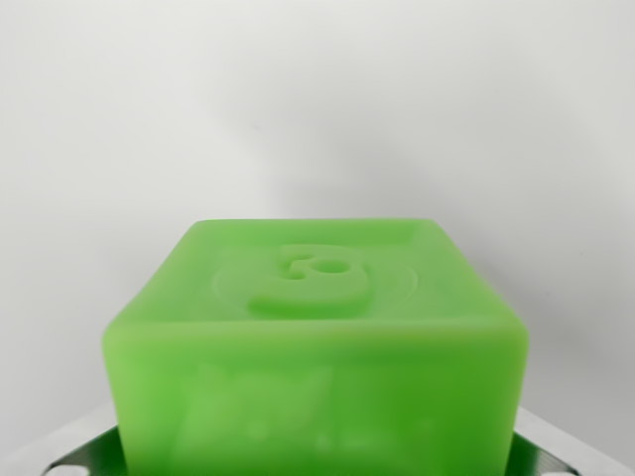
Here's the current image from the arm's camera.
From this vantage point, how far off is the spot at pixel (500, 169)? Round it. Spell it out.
seven inches
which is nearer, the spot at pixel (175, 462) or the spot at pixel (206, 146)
the spot at pixel (175, 462)
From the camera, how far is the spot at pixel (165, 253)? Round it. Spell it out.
eight inches
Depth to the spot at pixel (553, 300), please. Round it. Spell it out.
eight inches
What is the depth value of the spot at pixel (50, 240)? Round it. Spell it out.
eight inches
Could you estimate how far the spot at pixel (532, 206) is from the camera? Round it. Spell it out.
eight inches
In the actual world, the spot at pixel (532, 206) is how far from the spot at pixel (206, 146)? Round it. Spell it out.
five inches
